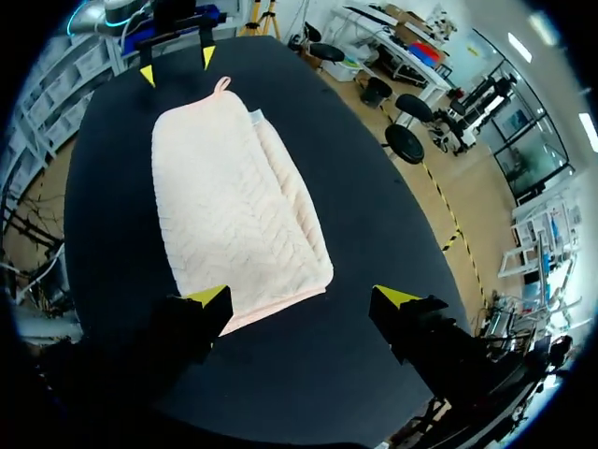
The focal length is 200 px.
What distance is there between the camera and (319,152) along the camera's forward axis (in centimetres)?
33.1

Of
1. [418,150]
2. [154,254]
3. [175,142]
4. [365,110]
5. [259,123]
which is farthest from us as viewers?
[365,110]

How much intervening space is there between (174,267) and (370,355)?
304 mm

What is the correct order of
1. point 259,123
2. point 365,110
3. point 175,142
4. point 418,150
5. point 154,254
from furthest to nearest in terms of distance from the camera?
point 365,110
point 418,150
point 259,123
point 175,142
point 154,254

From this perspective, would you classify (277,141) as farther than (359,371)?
Yes

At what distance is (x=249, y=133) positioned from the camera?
299 millimetres

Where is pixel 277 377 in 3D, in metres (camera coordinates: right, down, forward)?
(-0.034, 0.204, 0.200)

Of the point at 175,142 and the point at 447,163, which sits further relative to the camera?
the point at 447,163

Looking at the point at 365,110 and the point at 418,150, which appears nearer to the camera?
the point at 418,150

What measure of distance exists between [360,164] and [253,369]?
0.376 metres

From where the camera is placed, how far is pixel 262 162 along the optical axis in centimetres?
28.8

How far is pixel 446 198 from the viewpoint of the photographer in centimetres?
150.8

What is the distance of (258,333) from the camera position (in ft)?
0.707

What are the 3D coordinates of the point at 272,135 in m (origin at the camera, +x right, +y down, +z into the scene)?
(-0.053, -0.149, 0.308)

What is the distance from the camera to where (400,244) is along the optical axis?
0.309m

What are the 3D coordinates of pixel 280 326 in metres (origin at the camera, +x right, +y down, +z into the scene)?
(-0.029, 0.133, 0.226)

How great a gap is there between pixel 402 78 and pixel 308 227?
3.196 meters

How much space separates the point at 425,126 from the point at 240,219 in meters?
2.585

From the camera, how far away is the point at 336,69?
1.512 metres

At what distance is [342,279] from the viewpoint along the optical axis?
26.7 centimetres

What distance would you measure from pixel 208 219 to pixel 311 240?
0.465 feet

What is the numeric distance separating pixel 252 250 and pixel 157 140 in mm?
250

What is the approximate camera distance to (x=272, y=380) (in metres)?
0.197
